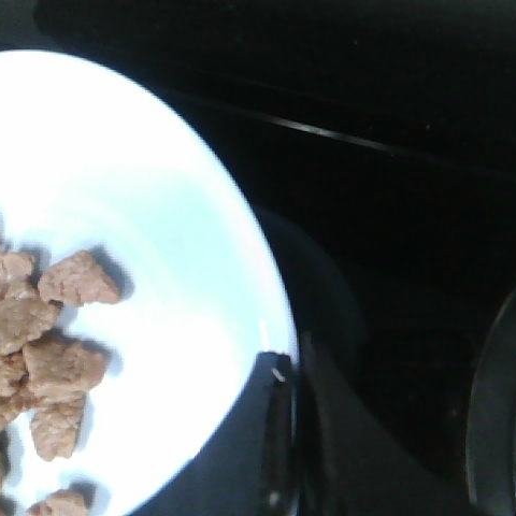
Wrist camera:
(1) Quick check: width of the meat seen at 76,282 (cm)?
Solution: About 1.5 centimeters, judging by the image.
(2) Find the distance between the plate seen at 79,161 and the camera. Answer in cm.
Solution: That's 14.3 centimeters.
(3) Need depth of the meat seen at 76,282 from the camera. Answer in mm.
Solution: The depth is 146 millimeters.
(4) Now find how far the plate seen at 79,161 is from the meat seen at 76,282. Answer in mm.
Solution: I get 33 millimeters.
